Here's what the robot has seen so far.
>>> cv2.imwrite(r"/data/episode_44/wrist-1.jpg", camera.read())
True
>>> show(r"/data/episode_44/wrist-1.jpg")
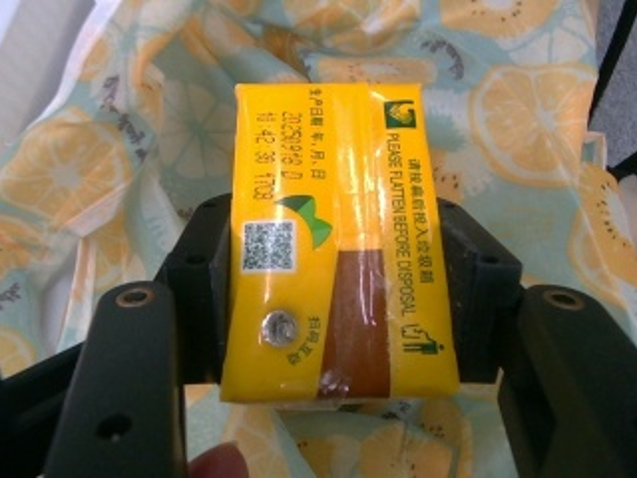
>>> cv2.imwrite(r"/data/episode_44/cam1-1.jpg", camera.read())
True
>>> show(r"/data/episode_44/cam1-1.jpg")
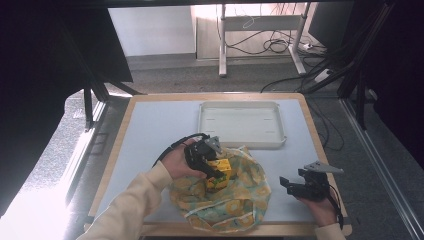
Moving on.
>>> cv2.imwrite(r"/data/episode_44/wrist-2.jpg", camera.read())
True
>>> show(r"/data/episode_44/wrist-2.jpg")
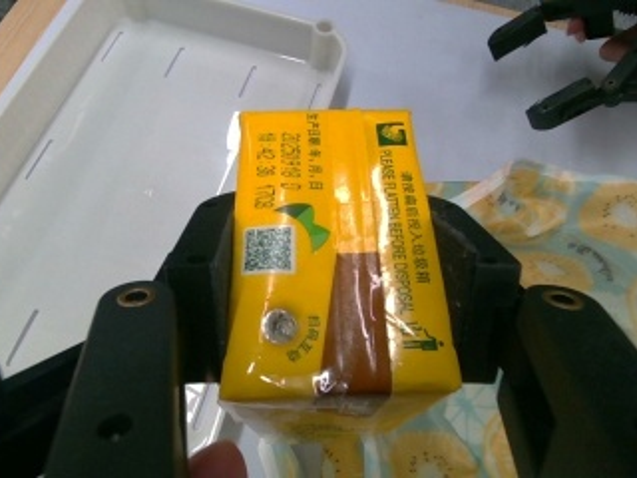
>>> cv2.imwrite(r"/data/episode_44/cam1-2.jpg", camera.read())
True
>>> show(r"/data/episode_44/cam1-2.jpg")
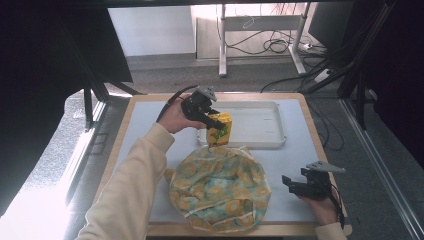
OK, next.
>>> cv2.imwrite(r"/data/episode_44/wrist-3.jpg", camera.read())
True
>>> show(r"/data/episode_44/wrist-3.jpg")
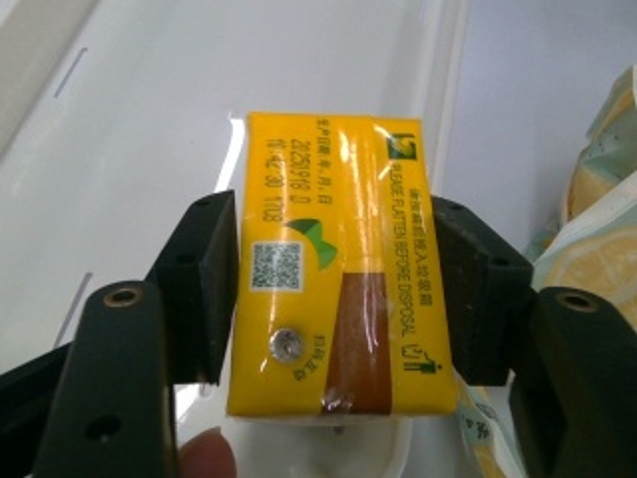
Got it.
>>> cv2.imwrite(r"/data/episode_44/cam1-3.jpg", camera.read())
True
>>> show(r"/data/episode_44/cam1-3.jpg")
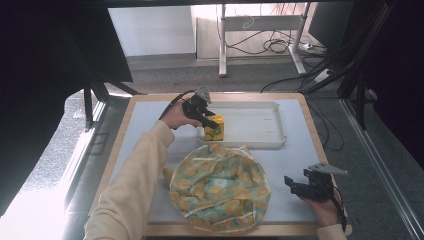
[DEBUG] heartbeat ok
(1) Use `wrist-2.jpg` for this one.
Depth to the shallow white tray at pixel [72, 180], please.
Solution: 299 millimetres
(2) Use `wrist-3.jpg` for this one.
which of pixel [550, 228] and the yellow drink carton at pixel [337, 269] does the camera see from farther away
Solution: pixel [550, 228]
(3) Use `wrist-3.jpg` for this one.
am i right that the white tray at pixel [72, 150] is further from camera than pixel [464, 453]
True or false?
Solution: true
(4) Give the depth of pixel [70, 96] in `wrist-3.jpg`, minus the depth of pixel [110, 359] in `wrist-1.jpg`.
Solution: 155 millimetres
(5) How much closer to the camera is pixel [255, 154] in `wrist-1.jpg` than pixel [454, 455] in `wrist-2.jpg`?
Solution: 116 millimetres
